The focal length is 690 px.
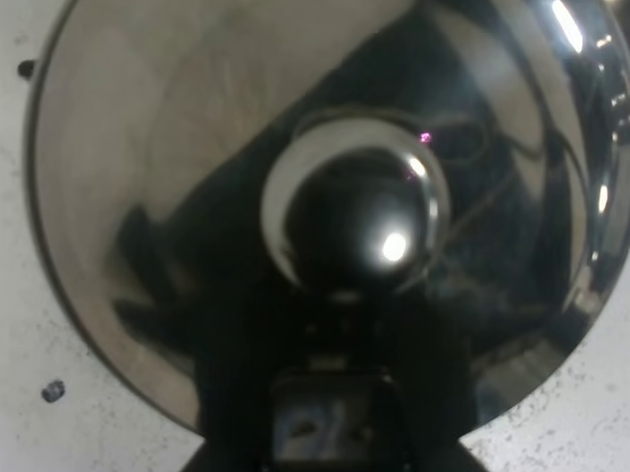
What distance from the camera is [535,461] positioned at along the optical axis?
8.69 inches

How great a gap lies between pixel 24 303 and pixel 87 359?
1.06 inches

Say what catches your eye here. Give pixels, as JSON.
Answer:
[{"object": "handle", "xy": [357, 210]}]

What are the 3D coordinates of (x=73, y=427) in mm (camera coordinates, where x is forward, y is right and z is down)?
(226, -79, 62)

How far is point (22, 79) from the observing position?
0.217m

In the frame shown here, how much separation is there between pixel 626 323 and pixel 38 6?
0.207m

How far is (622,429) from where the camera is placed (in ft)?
0.719

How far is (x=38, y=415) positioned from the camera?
22.6 centimetres

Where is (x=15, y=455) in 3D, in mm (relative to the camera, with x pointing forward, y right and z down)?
(227, -98, 72)

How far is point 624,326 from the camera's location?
0.216 m

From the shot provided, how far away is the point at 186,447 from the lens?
0.740 feet

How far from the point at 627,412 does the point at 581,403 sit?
0.014m

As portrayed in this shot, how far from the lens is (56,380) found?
0.736 feet

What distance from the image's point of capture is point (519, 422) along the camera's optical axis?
0.220 metres
